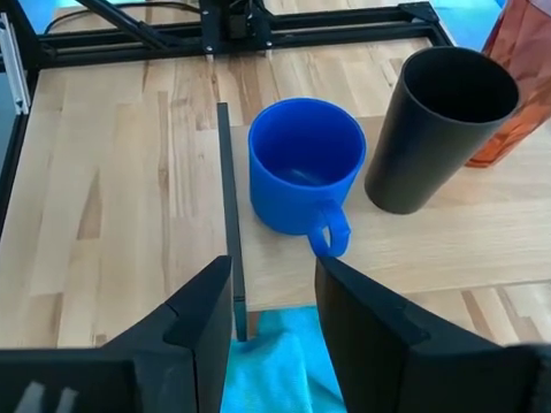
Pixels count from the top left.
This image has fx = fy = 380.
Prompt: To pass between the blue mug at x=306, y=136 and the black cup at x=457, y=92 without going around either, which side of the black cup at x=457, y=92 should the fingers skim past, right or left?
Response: Left

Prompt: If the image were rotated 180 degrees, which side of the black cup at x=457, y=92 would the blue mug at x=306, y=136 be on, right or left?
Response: Right

